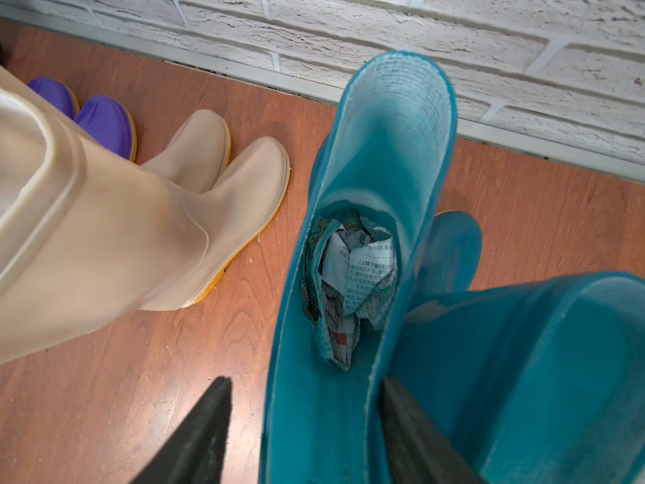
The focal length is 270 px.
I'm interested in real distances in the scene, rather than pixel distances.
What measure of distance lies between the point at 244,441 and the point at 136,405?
0.155 m

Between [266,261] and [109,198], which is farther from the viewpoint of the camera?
[266,261]

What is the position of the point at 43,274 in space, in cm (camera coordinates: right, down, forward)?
(-14.3, 1.6, 13.0)

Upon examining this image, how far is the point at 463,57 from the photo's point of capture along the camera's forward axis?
0.992 ft

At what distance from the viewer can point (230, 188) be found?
317 millimetres

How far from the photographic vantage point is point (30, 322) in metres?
0.146

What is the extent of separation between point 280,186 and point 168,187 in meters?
0.160

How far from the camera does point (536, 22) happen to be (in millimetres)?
254

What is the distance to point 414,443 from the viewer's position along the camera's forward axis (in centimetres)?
7.0

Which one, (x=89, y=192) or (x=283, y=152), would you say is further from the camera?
(x=283, y=152)

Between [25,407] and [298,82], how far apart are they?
576 mm

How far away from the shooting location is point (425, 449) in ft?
0.217

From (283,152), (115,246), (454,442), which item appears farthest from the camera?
(283,152)

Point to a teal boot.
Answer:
(394, 126)

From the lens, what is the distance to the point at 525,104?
34.7 cm

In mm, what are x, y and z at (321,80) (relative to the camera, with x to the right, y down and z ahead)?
(-2, -217, 388)

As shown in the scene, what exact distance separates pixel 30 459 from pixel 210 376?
27.3 cm

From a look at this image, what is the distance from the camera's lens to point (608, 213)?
36.3 cm
